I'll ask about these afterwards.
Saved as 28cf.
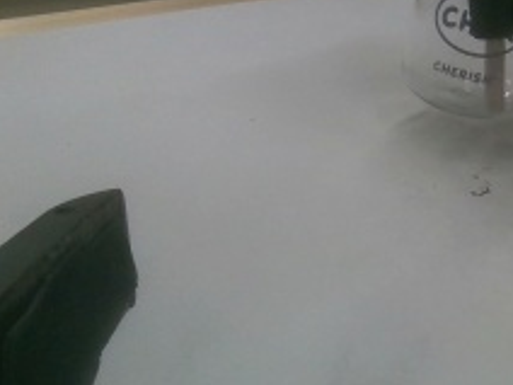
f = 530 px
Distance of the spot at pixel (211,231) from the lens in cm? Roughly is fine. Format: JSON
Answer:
{"estimate_cm": 22}
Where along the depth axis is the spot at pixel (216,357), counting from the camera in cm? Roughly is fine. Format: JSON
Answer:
{"estimate_cm": 17}
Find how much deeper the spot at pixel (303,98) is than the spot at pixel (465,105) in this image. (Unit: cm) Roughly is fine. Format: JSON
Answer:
{"estimate_cm": 7}
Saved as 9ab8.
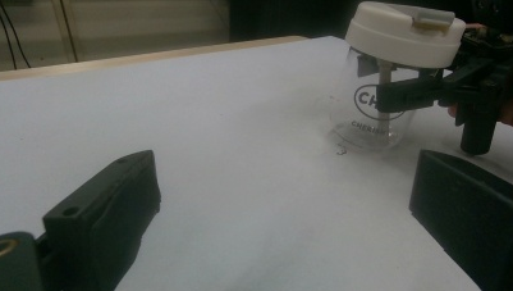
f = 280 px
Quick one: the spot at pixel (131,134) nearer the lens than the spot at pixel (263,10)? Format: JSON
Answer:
{"estimate": true}
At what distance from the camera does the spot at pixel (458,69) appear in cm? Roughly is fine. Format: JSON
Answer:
{"estimate_cm": 21}
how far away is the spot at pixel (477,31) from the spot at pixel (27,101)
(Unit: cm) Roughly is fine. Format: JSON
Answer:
{"estimate_cm": 43}
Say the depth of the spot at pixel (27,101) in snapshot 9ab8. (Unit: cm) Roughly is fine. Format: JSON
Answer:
{"estimate_cm": 28}
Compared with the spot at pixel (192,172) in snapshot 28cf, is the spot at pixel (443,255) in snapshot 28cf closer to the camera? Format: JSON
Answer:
{"estimate": true}
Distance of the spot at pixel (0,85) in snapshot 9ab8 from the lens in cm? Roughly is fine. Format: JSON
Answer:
{"estimate_cm": 31}
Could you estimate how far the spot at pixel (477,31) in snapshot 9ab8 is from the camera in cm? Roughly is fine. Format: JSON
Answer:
{"estimate_cm": 23}
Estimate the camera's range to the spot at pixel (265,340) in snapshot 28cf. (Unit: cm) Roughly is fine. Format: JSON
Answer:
{"estimate_cm": 18}
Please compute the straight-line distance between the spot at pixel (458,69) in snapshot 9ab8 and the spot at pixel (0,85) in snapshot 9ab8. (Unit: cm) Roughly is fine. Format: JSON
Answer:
{"estimate_cm": 45}
